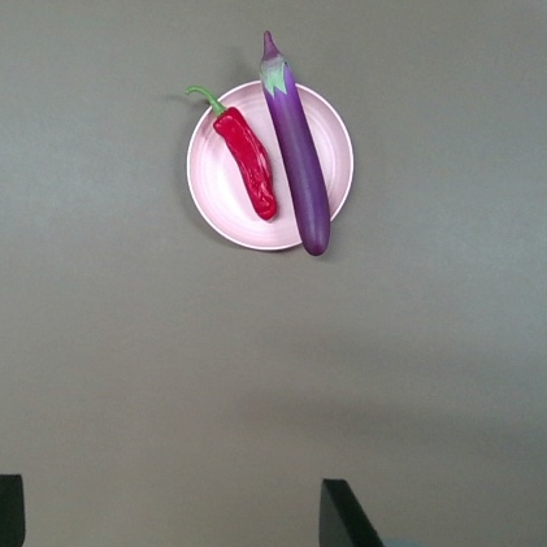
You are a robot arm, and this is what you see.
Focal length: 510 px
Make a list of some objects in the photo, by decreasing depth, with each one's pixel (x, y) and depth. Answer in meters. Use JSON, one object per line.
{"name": "pink plate", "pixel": [217, 190], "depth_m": 0.620}
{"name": "red chili pepper", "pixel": [252, 160], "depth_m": 0.588}
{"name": "purple eggplant", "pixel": [304, 173], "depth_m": 0.567}

